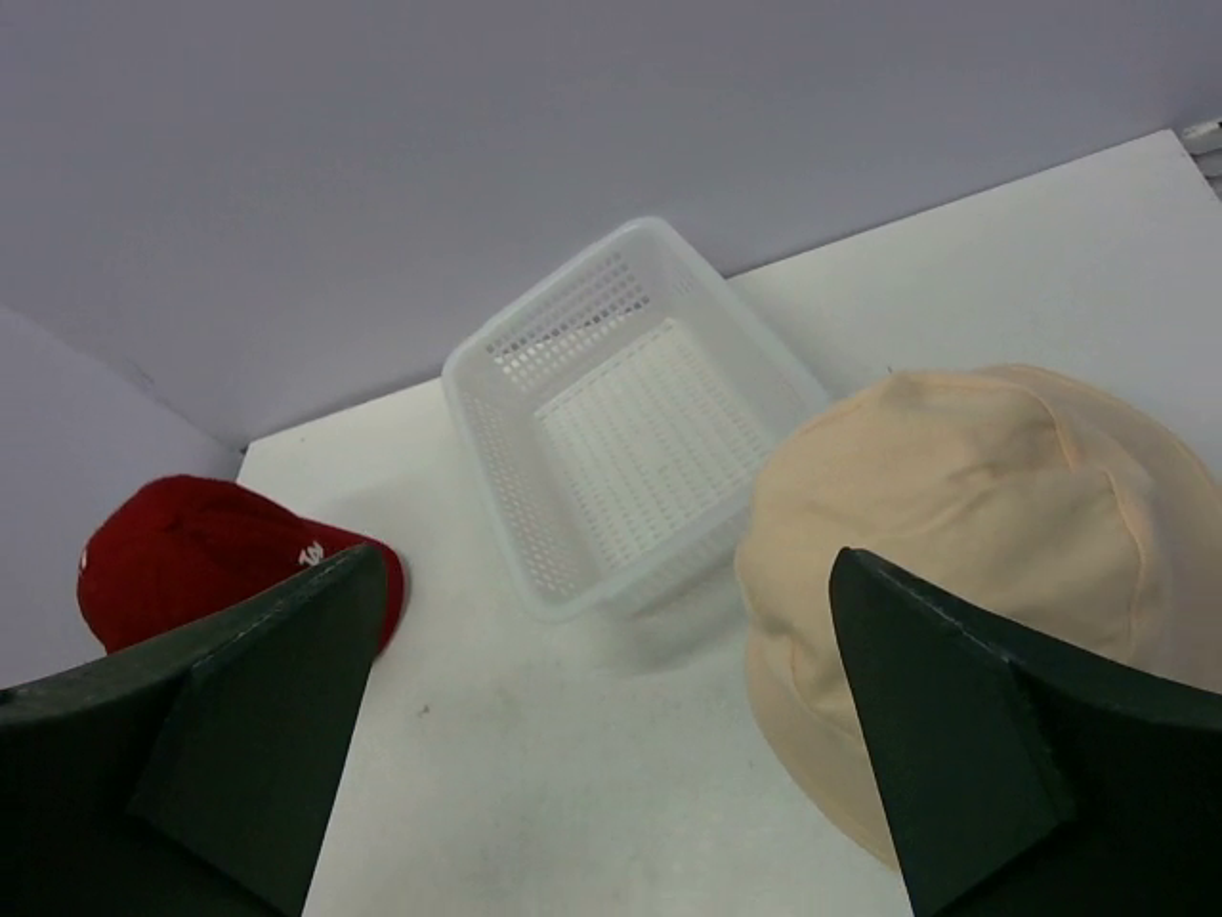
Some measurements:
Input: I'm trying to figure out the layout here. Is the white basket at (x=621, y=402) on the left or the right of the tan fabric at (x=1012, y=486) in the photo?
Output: left
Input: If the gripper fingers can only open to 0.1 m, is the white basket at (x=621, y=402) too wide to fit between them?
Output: yes
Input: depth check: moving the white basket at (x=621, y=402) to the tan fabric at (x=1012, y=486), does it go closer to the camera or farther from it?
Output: closer
